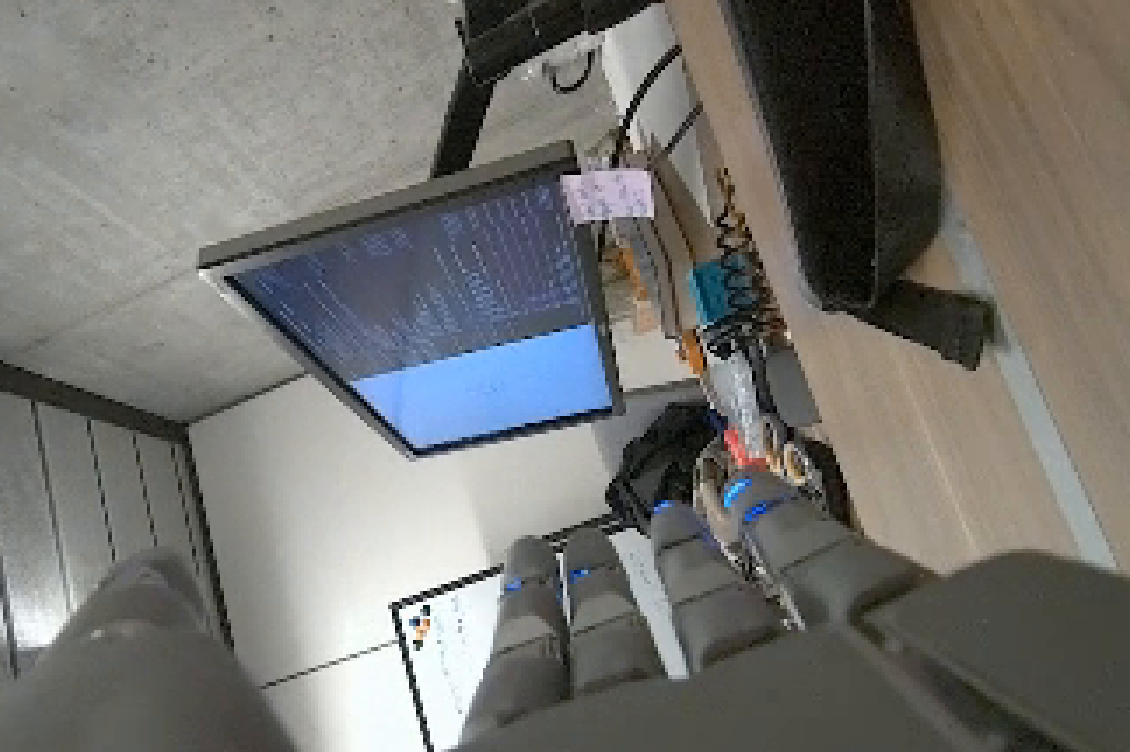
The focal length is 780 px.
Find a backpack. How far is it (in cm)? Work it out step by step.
Location: (827, 50)
Edges: (759, 119), (925, 77)
Size in the image = sqrt((925 - 759)^2 + (119 - 77)^2) = 171 px
True size ≈ 6.0 cm
Distance from the camera = focal length * true size / size in the image = 780 * 6.0 / 171 = 27.4 cm
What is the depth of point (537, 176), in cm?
68.5
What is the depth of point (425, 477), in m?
2.498
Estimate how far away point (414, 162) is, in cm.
173.4
